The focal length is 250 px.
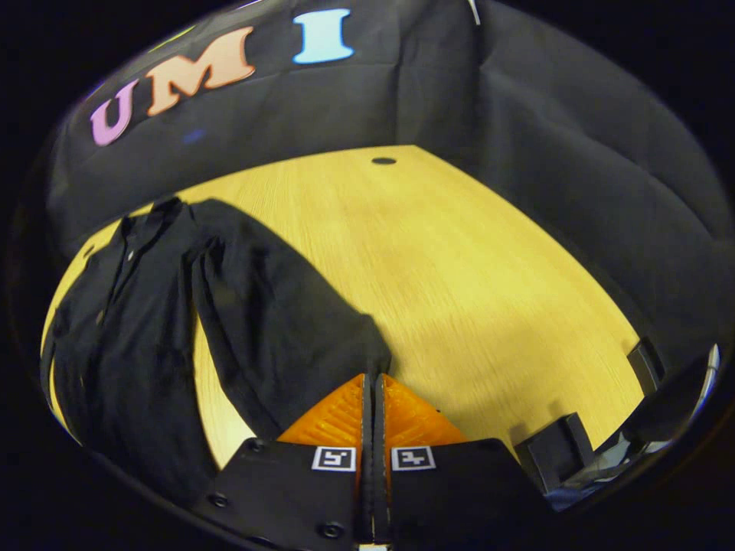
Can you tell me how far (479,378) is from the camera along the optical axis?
16.4 cm

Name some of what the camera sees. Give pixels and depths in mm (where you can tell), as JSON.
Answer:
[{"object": "counter", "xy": [467, 291], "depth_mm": 231}, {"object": "shirt", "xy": [136, 336]}]

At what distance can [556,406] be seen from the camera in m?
0.13

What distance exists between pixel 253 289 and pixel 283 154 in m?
0.63

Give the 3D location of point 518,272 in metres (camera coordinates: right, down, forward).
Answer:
(0.169, -0.008, 0.248)

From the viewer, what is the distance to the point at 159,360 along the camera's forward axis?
164 millimetres

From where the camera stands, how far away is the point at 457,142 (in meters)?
0.69

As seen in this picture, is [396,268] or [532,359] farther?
[396,268]

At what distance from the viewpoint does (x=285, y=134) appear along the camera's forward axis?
607 millimetres

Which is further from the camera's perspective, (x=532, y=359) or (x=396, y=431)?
(x=532, y=359)

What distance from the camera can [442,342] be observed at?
7.50 inches

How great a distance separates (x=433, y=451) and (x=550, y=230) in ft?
2.74

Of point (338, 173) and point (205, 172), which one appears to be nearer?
point (338, 173)

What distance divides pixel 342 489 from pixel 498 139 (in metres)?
0.93

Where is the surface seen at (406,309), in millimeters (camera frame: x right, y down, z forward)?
(34, 33, 216)

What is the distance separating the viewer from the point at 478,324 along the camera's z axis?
0.660 feet

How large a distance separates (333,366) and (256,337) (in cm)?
7.5

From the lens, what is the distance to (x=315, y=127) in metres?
0.60
